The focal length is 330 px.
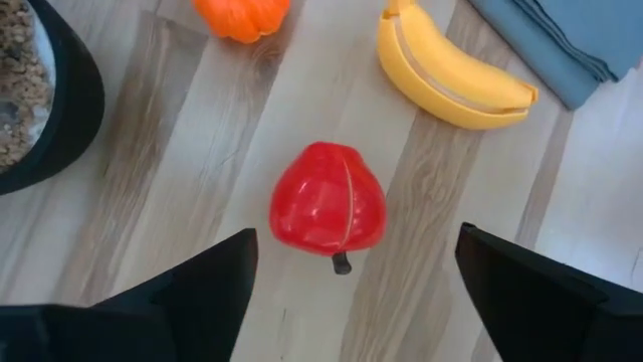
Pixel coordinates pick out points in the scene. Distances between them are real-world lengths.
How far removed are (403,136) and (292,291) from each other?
0.12 metres

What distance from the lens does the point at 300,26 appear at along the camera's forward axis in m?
0.19

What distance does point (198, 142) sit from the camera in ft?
0.61

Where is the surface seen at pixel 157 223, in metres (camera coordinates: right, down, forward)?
(-0.096, 0.023, 0.185)

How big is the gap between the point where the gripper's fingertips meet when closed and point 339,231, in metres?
0.04

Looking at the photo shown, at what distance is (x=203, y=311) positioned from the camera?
7.1 centimetres

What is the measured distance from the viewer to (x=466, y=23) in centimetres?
20.4

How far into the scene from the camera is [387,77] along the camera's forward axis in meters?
0.20

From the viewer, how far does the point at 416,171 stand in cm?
20.2

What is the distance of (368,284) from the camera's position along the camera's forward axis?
0.653 ft

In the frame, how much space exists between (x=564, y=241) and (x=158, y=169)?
10.22 inches

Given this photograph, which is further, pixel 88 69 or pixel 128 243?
pixel 128 243

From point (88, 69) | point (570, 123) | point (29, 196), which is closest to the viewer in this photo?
point (88, 69)

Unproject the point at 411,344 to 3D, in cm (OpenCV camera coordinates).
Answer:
(5.4, 10.0, 20.2)

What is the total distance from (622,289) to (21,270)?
25.4cm

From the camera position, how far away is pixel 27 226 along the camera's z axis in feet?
0.58

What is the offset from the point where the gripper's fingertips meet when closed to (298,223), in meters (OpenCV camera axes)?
(-0.021, -0.002, 0.033)

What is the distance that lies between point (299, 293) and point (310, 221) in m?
0.07

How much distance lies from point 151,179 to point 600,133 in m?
0.29

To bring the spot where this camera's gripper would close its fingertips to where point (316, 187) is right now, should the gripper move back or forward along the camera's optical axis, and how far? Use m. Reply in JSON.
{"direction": "forward", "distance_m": 0.033}

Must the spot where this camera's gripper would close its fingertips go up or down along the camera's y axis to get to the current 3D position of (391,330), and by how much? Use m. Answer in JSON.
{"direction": "down", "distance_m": 0.071}

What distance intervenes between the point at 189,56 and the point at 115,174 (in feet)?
0.26

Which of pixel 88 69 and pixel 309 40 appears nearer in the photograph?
pixel 88 69

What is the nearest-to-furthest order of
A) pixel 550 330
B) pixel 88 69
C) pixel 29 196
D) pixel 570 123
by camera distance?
pixel 550 330
pixel 88 69
pixel 29 196
pixel 570 123

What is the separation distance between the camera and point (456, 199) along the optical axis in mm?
205

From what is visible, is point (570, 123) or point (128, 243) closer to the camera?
point (128, 243)

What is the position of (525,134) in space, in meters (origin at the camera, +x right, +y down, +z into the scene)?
(0.131, -0.032, 0.210)
